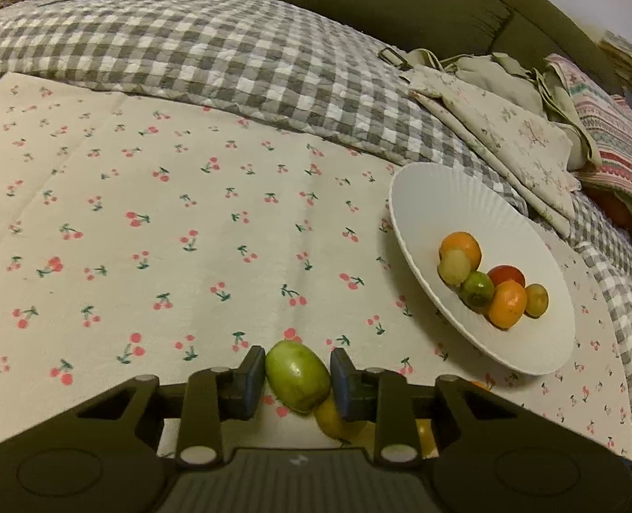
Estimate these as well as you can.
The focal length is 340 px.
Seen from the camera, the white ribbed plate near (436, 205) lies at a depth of 30 cm.
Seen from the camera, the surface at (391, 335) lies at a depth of 22 cm.
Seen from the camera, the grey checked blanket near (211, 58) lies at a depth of 30 cm.
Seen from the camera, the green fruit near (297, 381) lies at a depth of 15 cm.
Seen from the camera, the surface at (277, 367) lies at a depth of 15 cm.
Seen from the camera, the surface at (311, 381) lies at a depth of 15 cm.
